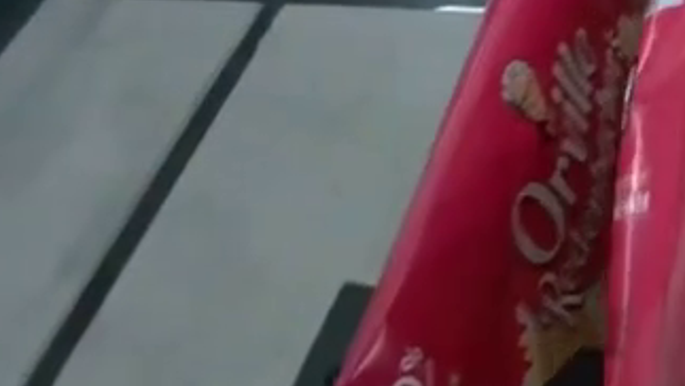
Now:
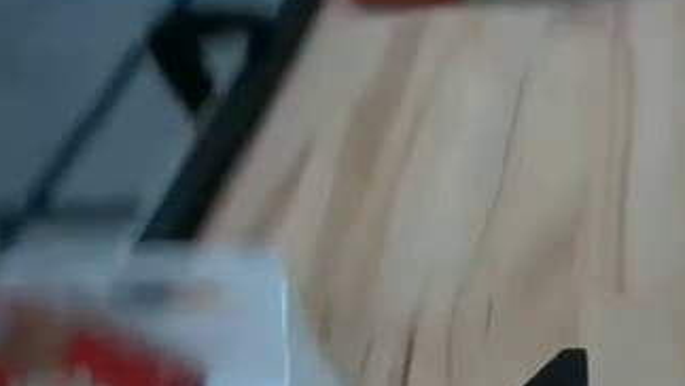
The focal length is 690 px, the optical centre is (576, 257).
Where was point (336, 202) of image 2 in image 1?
out of view
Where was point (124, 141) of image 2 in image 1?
out of view
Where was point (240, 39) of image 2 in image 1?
out of view
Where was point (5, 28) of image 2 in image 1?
out of view
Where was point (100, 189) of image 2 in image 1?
out of view
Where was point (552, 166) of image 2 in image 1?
out of view
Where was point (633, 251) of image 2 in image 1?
out of view
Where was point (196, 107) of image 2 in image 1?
out of view
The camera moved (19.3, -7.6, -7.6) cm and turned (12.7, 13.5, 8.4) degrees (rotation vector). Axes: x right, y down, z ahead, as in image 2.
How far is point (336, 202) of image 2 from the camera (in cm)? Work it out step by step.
Match in image 1: out of view, so can't triangulate
Depth by eye ≈ 40.2 cm
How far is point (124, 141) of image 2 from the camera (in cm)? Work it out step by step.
Match in image 1: out of view, so can't triangulate
Depth by eye ≈ 183.2 cm
